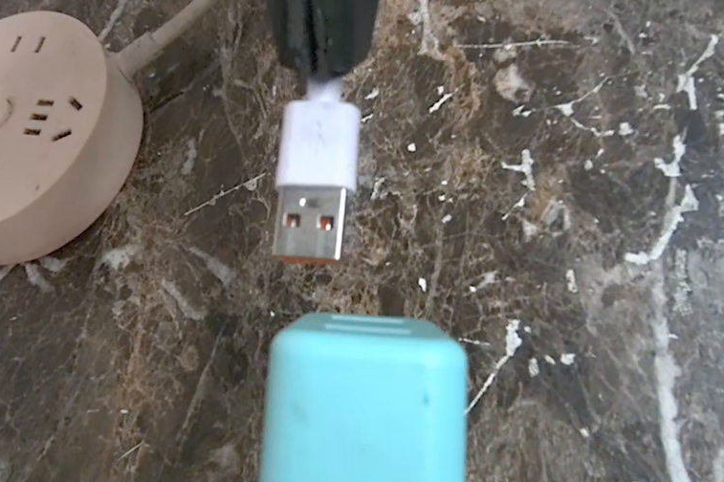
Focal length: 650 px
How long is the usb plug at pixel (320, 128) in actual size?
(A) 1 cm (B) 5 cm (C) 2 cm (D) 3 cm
(D)
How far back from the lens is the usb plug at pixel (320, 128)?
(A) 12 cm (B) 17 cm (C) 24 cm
(A)
